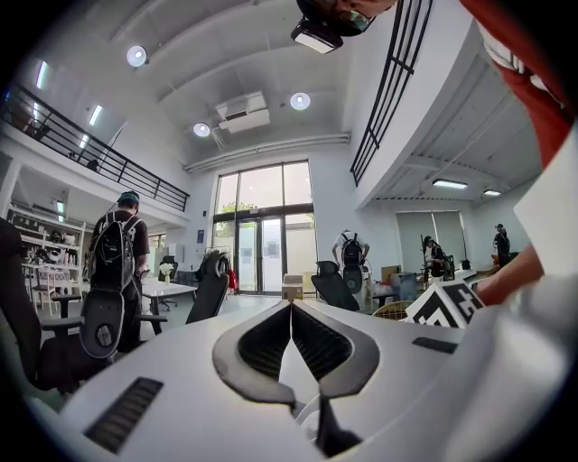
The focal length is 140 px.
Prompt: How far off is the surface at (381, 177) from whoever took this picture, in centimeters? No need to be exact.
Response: 211 centimeters

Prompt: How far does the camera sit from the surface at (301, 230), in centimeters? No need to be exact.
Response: 411 centimeters

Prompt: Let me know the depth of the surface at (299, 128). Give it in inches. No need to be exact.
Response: 165 inches

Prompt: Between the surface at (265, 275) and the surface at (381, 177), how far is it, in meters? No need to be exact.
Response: 3.84 meters

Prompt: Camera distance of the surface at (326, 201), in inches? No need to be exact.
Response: 154 inches

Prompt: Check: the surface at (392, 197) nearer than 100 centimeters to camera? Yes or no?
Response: no

